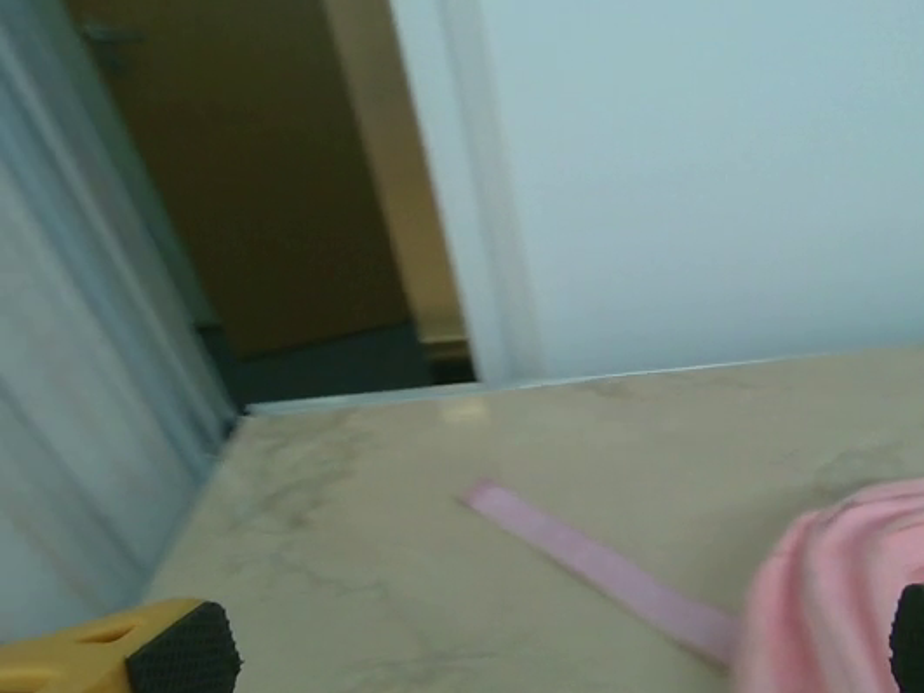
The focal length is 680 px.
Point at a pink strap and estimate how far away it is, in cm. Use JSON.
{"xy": [592, 570], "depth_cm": 40.4}
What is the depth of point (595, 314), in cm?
62.1
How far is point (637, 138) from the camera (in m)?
0.524
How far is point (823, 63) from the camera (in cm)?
48.6
